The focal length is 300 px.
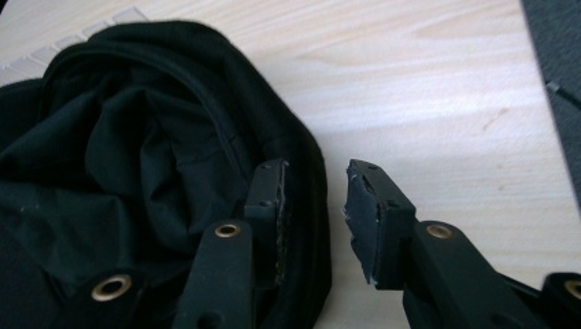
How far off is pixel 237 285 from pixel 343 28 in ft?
0.720

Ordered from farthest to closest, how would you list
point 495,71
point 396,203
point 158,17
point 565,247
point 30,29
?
point 30,29 > point 158,17 > point 495,71 > point 565,247 > point 396,203

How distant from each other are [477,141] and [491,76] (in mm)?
42

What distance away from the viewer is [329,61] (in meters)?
0.223

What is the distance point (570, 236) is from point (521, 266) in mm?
25

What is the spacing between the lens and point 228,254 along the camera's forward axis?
0.063 metres

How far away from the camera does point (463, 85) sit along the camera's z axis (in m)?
0.177

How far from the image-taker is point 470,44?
0.602ft

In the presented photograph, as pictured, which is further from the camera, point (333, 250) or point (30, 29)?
point (30, 29)

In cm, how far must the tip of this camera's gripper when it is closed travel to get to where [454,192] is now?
9.5

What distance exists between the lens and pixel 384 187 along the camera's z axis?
83mm

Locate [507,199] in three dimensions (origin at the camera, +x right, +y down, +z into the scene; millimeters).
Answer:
(111, 18, 151)

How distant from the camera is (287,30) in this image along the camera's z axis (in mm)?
251

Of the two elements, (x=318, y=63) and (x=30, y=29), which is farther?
(x=30, y=29)

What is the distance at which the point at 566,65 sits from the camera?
2.454 feet

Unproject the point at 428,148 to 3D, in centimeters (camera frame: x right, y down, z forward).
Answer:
(8.1, -0.9, 17.4)

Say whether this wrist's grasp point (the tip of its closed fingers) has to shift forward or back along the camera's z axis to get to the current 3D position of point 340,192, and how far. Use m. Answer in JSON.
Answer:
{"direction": "forward", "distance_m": 0.075}

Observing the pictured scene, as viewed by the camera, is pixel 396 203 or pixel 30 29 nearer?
pixel 396 203

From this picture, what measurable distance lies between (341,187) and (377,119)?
50 mm

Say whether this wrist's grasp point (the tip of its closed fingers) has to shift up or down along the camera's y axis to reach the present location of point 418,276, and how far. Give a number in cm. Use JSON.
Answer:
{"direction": "down", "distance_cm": 1.9}

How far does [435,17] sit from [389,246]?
0.615 ft

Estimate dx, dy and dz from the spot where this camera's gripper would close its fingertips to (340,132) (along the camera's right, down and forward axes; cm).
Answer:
(2.5, -2.8, 8.9)

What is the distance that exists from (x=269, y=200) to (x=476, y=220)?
13.0 cm

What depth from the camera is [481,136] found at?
164 mm

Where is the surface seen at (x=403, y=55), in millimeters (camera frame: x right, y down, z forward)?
(76, -73, 200)

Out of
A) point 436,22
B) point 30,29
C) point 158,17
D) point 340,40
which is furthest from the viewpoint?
point 30,29

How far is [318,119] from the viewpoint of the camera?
0.211 metres
